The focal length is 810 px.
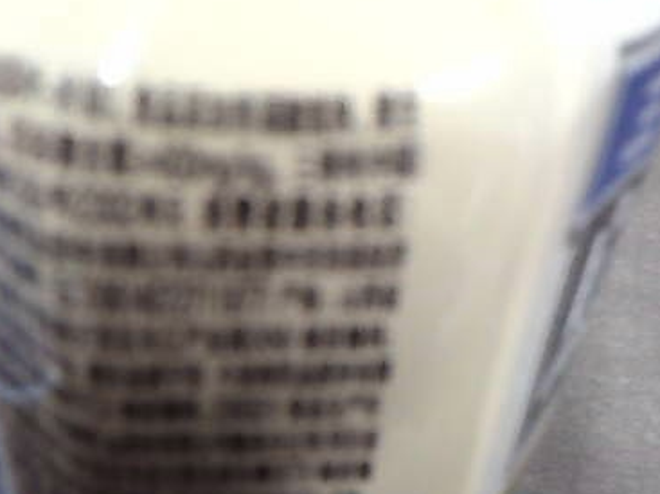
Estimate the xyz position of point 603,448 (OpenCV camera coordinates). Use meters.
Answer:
(0.078, 0.058, 0.238)

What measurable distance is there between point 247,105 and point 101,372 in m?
0.019

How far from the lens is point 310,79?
4.5 cm

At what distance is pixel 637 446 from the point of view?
240 millimetres

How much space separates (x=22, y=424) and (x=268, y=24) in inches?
1.27

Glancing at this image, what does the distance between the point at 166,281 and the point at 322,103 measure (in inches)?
0.53

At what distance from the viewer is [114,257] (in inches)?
1.80

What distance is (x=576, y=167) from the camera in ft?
0.172

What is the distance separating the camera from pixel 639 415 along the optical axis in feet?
0.816

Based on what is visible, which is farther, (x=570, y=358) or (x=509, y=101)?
(x=570, y=358)

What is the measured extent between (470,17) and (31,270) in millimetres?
29

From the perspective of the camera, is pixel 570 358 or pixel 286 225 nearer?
pixel 286 225

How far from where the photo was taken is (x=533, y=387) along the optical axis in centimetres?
6.4

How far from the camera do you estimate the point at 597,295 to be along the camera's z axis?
0.287 m

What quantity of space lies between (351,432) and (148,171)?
0.023 metres

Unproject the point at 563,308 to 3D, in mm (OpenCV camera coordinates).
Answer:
(17, 5, 61)

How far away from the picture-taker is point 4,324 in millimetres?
51

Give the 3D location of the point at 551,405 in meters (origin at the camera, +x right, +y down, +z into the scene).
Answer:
(0.066, 0.048, 0.248)

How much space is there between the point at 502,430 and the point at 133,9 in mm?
40

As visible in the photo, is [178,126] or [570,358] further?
[570,358]

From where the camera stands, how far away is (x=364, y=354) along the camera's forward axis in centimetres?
5.1
